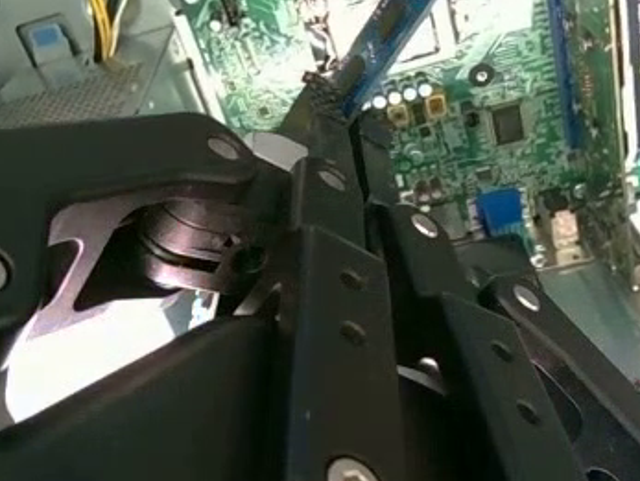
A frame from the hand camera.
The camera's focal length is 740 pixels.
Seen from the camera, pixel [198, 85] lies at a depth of 35 centimetres.
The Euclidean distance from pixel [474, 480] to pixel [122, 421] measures 4 centimetres.
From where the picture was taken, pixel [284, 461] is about 6 centimetres away.
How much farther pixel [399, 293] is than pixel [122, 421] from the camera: 4 centimetres.
